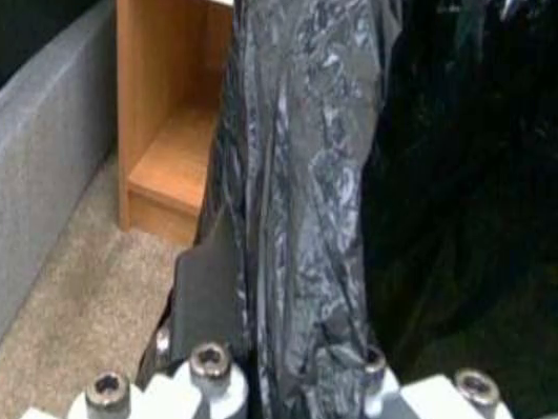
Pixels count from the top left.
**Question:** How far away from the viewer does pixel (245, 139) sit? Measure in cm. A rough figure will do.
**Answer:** approximately 11cm

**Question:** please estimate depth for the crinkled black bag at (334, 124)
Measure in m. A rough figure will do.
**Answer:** approximately 0.10m

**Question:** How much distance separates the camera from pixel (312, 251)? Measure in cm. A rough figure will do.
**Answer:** approximately 10cm

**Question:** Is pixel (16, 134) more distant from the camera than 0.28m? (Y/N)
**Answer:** Y

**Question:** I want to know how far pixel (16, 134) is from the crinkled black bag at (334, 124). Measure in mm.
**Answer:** approximately 497mm

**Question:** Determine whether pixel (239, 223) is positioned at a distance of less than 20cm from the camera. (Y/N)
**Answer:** Y

